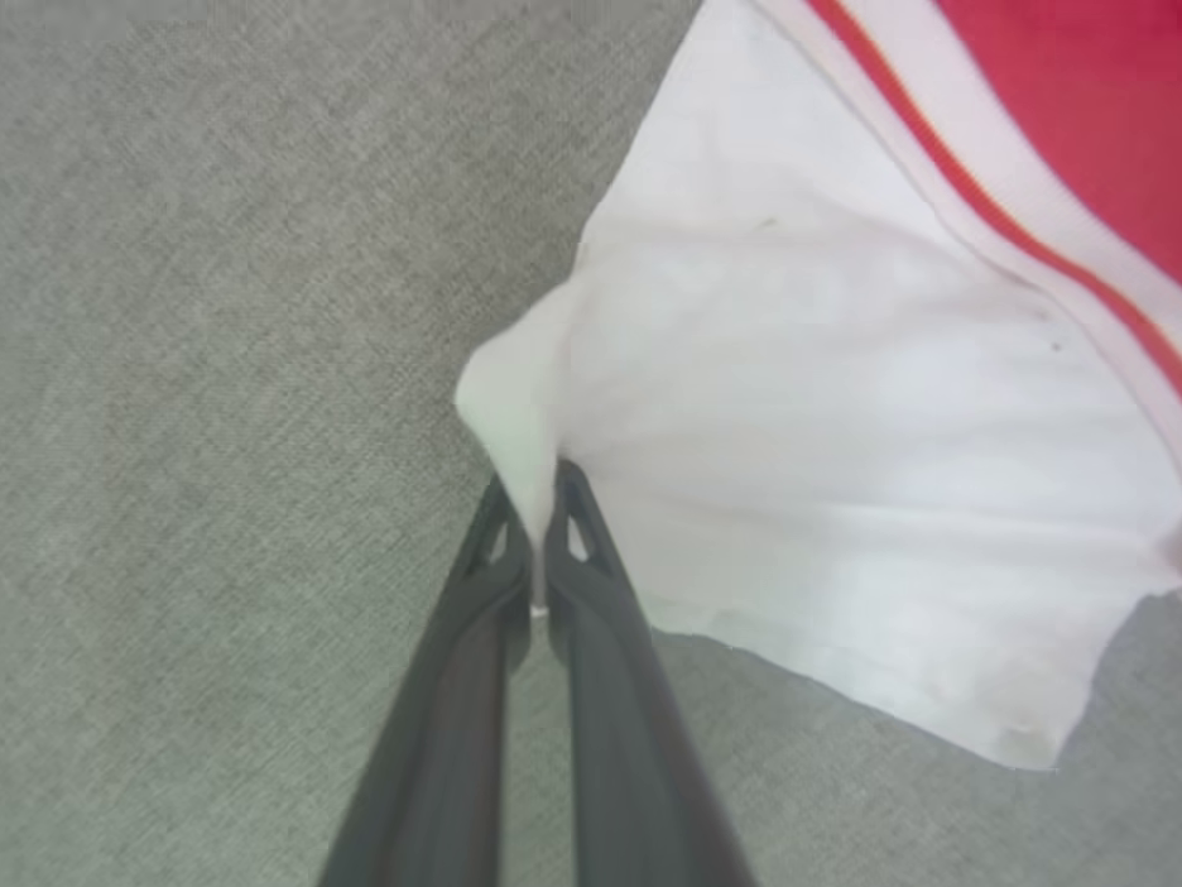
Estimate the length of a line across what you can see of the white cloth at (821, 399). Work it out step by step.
Real size: about 13.1 cm
Opposite edges: (586, 229), (1124, 620)
Apparent size = sqrt((1124 - 586)^2 + (620 - 229)^2) = 665 px
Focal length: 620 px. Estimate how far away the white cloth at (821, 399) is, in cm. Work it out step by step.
Depth = focal length * real size / apparent size = 620 * 13.1 / 665 = 12.2 cm
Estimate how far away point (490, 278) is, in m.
0.12
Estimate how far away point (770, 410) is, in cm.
11.4
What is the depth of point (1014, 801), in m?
0.13
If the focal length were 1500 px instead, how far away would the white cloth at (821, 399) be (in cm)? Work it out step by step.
Depth = focal length * real size / apparent size = 1500 * 13.1 / 665 = 29.5 cm
